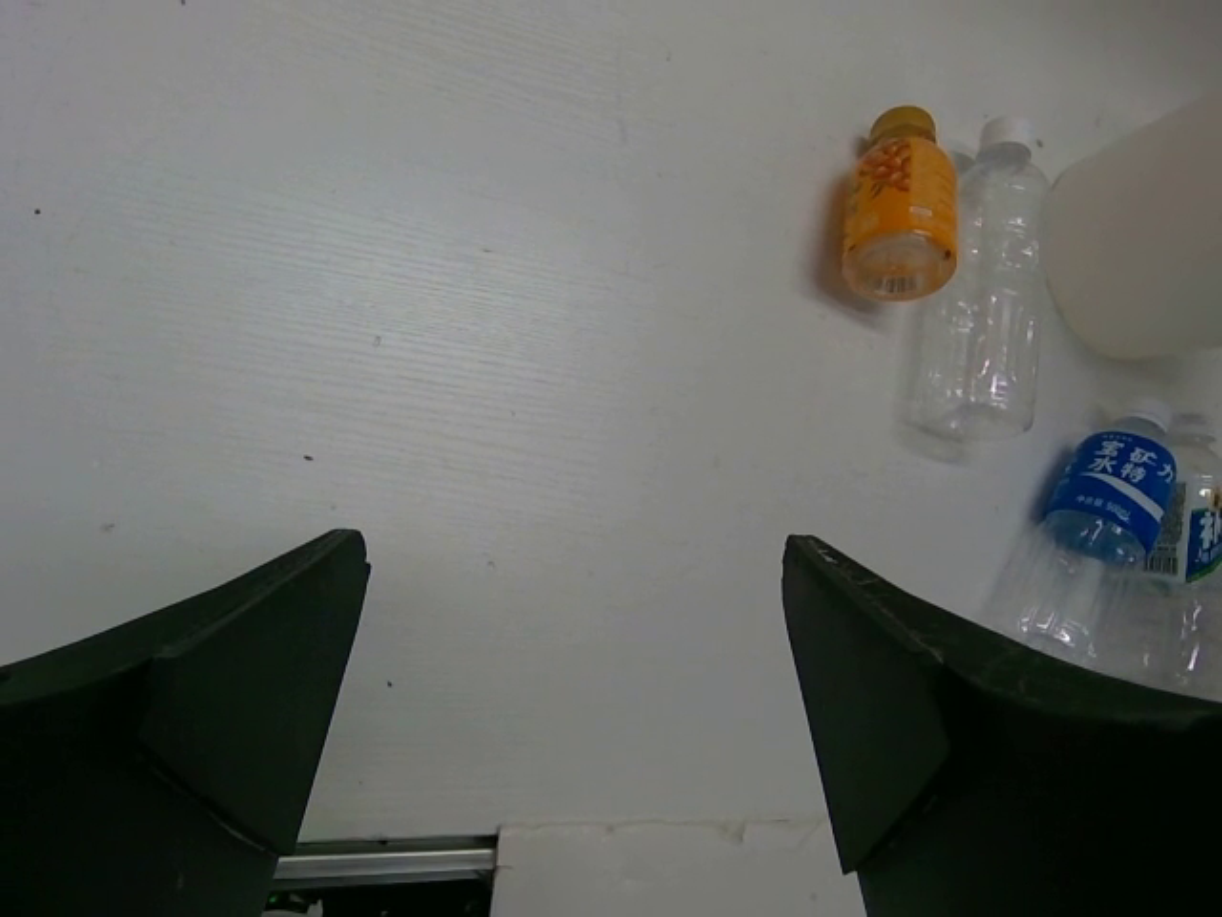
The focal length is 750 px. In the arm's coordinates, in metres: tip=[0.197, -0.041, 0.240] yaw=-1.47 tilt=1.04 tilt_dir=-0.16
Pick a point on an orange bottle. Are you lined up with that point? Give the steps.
Orange bottle: pixel (902, 234)
Going straight down, the gripper lands at: (395, 542)
Gap right in the image ≈ 0.254 m
Gap up in the image ≈ 0.168 m
Image right, in the arm's axes = (cos(yaw), sin(yaw)) = (cos(-1.47), sin(-1.47)) = (0.101, -0.995)
Image up, in the arm's axes = (-sin(yaw), cos(yaw)) = (0.995, 0.101)
Move = gap right * image right + gap up * image up = 0.254 * (0.101, -0.995) + 0.168 * (0.995, 0.101) = (0.193, -0.236) m
New position = tip + move = (0.197, -0.041) + (0.193, -0.236) = (0.390, -0.277) m
Distance to move = sqrt(0.193^2 + (-0.236)^2) = 0.305 m
Lined up (within 0.02 m)? 0.305 >= 0.02, so no
